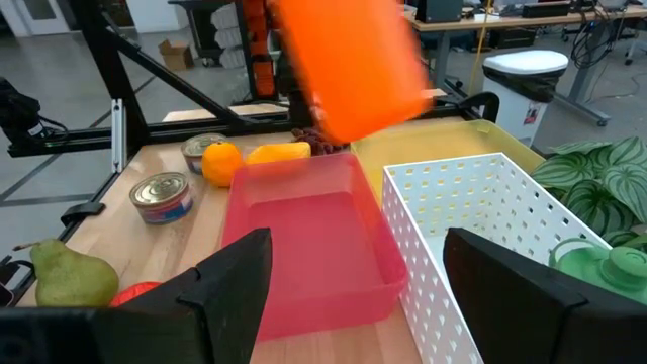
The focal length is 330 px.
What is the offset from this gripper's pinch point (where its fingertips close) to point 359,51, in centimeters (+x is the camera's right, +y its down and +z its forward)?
(1.0, -9.7, 8.5)

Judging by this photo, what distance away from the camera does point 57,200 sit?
6.619ft

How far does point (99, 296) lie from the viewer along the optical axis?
1.167 ft

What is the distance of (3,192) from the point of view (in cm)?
213.9

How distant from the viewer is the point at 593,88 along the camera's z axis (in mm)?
2763

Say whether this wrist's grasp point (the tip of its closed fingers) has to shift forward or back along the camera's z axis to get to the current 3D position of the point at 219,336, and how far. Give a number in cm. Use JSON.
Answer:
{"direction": "back", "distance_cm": 4.2}

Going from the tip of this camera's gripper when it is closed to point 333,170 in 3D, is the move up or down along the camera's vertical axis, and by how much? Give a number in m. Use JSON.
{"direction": "up", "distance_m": 0.039}

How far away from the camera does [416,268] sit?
297 mm

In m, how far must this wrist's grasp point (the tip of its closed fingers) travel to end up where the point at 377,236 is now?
0.316

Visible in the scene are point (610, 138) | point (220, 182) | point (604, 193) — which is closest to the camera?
point (604, 193)

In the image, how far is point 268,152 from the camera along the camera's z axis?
57.1 centimetres

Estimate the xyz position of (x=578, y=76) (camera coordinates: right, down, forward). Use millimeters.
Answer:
(2060, -867, 2627)

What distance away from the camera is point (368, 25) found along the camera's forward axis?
193mm

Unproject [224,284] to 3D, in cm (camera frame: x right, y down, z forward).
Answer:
(-2.1, 2.1, 6.8)

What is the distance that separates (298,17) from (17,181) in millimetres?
2958

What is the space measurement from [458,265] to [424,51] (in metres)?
3.271

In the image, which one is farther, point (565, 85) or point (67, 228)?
point (565, 85)

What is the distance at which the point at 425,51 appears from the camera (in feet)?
9.792

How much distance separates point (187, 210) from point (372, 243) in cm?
30.2

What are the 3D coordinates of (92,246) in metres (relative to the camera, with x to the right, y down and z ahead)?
(-0.345, 0.094, 0.479)

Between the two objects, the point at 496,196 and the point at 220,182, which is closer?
the point at 496,196

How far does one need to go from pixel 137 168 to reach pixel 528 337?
72.8cm

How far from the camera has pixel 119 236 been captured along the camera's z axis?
49.2cm

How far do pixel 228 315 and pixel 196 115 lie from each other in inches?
33.53

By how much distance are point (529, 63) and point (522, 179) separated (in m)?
1.928

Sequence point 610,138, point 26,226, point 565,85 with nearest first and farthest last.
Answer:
point 26,226
point 610,138
point 565,85

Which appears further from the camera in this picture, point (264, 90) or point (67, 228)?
point (264, 90)
